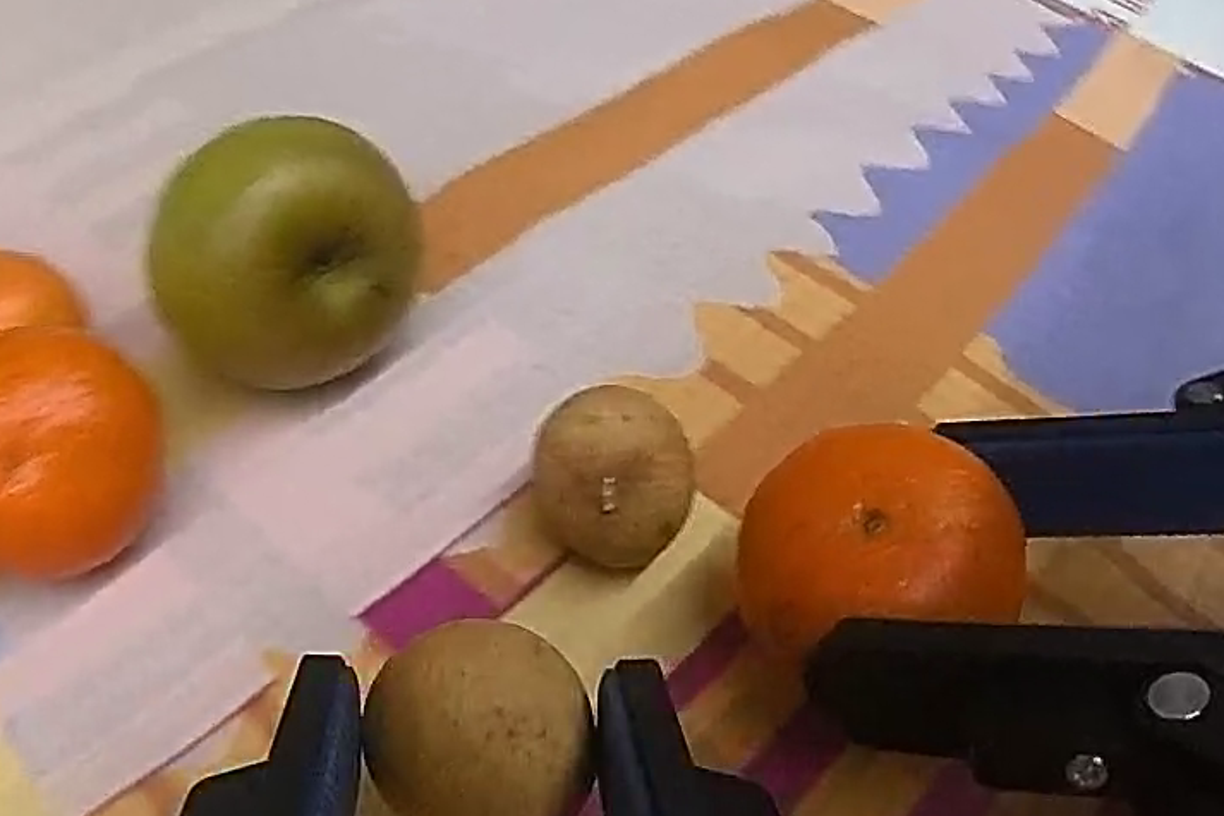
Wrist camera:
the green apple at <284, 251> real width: 46 millimeters
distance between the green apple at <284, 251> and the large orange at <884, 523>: 100 millimeters
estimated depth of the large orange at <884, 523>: 129 millimeters
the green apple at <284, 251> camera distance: 166 millimeters
